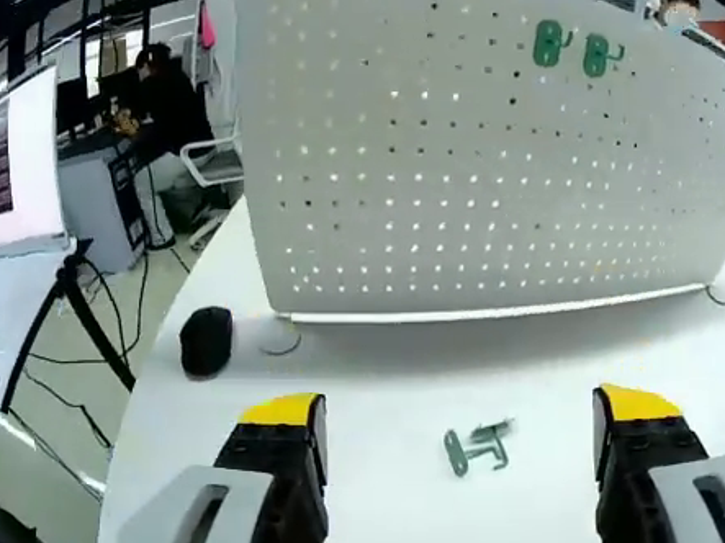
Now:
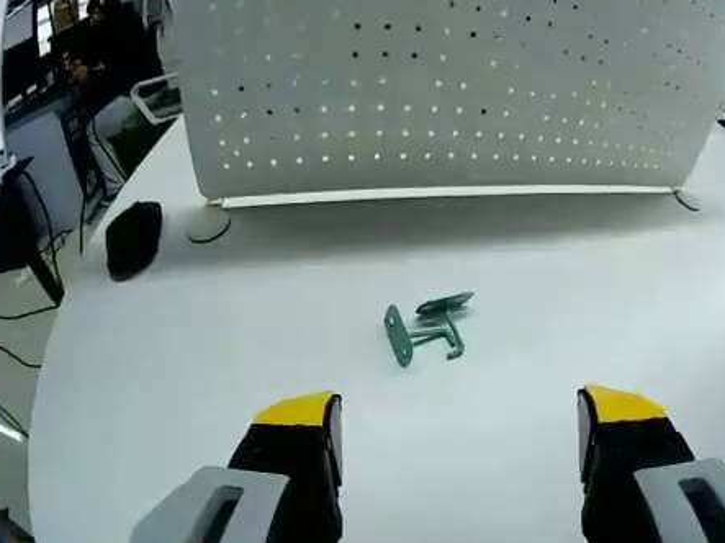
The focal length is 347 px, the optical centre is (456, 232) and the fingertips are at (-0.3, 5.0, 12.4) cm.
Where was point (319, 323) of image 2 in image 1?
[388, 439]
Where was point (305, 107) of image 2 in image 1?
[366, 232]
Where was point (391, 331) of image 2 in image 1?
[450, 449]
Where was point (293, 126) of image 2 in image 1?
[356, 253]
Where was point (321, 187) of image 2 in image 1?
[384, 309]
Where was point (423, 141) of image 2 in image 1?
[476, 271]
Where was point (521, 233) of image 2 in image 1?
[565, 350]
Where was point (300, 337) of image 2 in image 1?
[372, 451]
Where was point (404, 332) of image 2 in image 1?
[460, 450]
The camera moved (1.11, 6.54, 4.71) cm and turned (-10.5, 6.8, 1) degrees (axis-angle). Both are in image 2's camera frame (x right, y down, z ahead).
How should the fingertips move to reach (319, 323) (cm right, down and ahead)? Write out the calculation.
In image 1: (388, 439)
Lens distortion: too large to triangulate
Estimated depth ~ 23.2 cm
Right of the camera ~ -9.9 cm
Down from the camera ~ 6.6 cm
From the fingertips = (right, down, depth) - fingertips = (-9.9, 6.6, 23.2) - (-0.3, 5.0, 12.4) = (-9.6, 1.6, 10.8) cm
If I closed now, would that point be between the fingertips? no
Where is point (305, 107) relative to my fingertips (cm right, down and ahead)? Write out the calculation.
In image 1: (366, 232)
Lens distortion: too large to triangulate
Estimated depth ~ 27.6 cm
Right of the camera ~ -13.6 cm
Down from the camera ~ -11.2 cm
From the fingertips = (right, down, depth) - fingertips = (-13.6, -11.2, 27.6) - (-0.3, 5.0, 12.4) = (-13.3, -16.2, 15.2) cm
If I closed now, would that point be between the fingertips? no
